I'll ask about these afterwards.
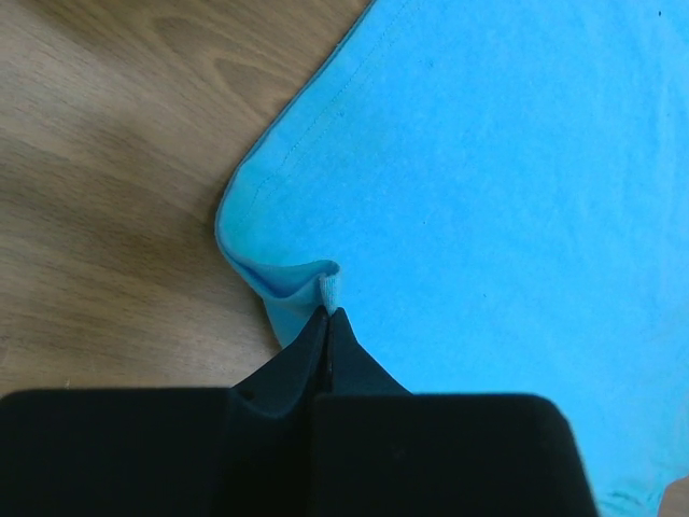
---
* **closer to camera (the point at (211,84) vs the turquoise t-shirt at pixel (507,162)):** The point at (211,84).
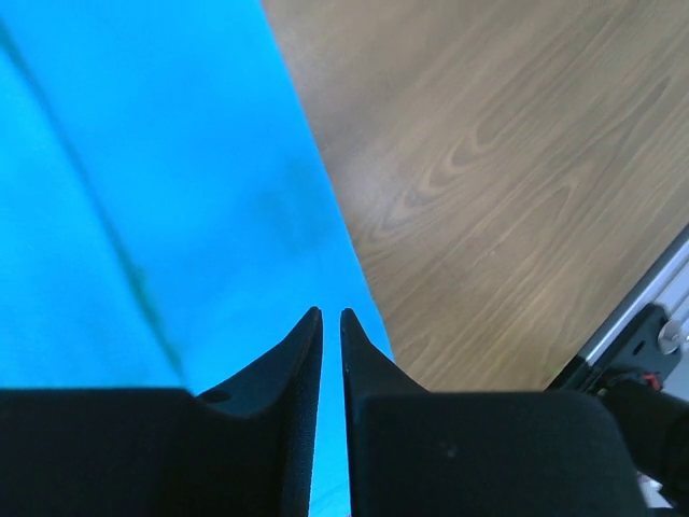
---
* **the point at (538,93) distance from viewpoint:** 27.9 centimetres.
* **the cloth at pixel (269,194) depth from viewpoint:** 21.0 centimetres.
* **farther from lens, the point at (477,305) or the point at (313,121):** The point at (477,305).
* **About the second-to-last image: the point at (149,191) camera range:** 16.0 centimetres.
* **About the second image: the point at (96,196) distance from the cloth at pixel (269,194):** 7.6 centimetres.
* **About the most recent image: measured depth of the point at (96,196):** 18.0 centimetres.
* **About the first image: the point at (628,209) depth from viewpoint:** 32.9 centimetres.
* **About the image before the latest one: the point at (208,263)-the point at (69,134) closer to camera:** The point at (69,134).
